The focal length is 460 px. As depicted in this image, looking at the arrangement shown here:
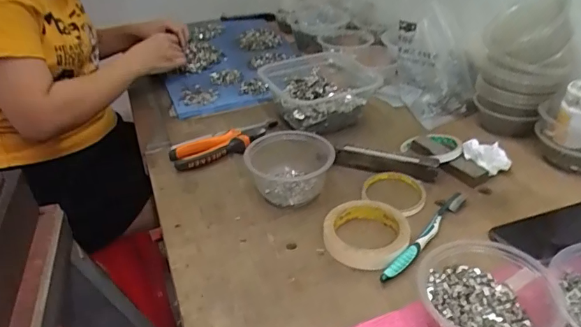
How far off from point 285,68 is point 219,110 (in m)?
0.14

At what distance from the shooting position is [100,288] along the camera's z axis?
742 millimetres

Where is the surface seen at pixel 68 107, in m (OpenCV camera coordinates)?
(-0.371, -0.094, 0.764)

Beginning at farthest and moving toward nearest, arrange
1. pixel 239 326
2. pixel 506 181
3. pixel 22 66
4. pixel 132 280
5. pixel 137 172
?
pixel 132 280
pixel 137 172
pixel 22 66
pixel 506 181
pixel 239 326

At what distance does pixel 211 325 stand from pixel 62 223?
1.143 ft

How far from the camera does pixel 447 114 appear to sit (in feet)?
2.51

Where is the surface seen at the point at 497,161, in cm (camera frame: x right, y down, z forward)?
(28.4, -0.2, 62.8)

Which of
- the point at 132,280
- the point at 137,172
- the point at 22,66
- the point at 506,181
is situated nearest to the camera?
the point at 506,181

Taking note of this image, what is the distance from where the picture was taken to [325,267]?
0.51 meters

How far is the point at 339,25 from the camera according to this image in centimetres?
106.2

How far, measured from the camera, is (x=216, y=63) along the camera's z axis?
1.02m

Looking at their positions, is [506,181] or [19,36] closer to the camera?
[506,181]

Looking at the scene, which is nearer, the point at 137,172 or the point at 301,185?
the point at 301,185

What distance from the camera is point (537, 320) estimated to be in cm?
40.6

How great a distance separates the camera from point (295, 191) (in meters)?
0.61

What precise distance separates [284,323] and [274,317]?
0.53 inches

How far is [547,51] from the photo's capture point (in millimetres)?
638

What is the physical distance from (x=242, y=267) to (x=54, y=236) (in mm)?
308

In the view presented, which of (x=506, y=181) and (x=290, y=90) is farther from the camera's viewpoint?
(x=290, y=90)

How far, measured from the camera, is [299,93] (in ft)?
2.49

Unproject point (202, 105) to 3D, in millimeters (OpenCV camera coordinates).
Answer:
(-159, -104, 829)

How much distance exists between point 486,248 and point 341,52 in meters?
0.63

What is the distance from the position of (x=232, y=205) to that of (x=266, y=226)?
61mm
